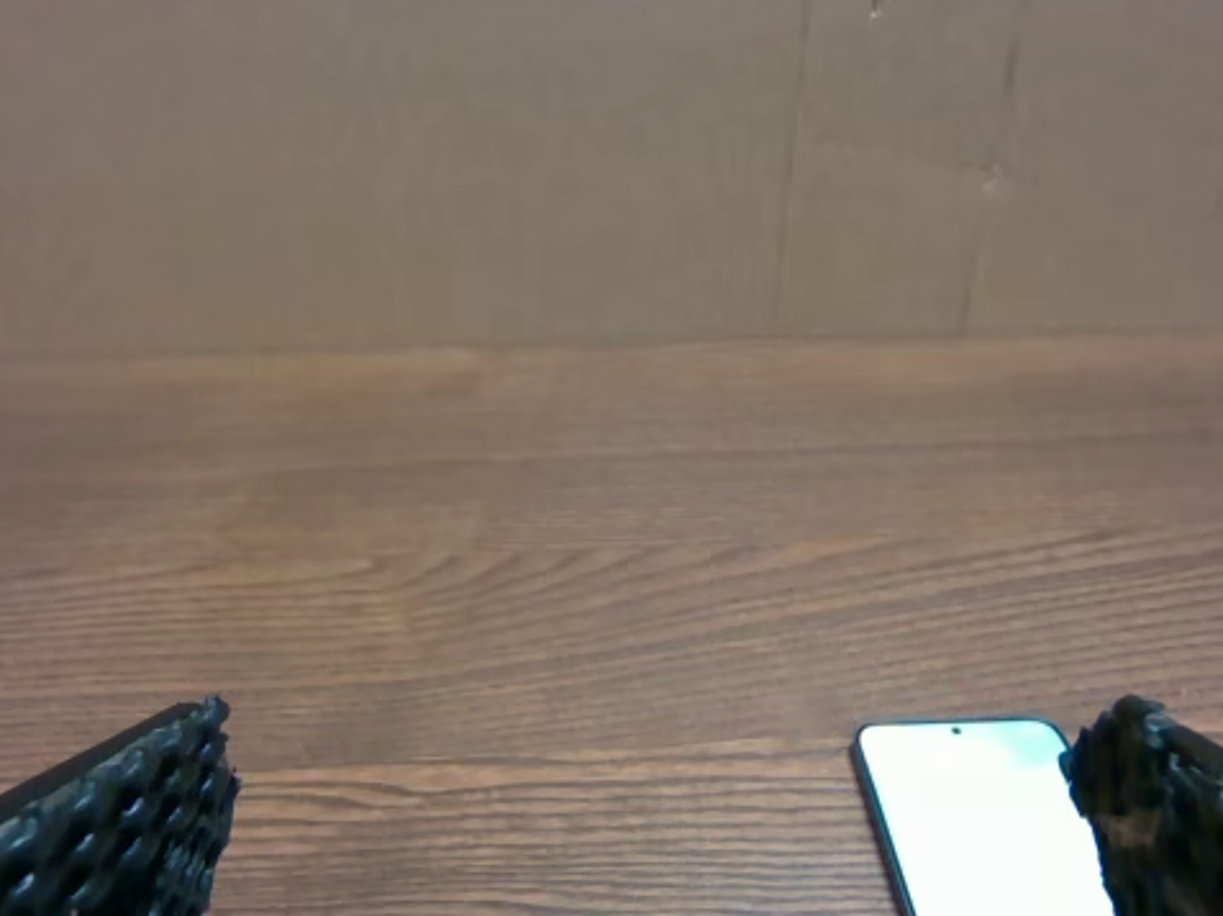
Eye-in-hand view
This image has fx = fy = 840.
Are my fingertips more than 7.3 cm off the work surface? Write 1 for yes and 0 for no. 1
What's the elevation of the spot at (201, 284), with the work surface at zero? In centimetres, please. about 5.1 cm
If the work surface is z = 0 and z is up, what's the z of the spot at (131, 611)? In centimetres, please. about 0.0 cm
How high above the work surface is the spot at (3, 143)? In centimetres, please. about 14.7 cm
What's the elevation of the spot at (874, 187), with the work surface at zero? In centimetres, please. about 10.9 cm
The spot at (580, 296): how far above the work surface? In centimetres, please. about 3.5 cm
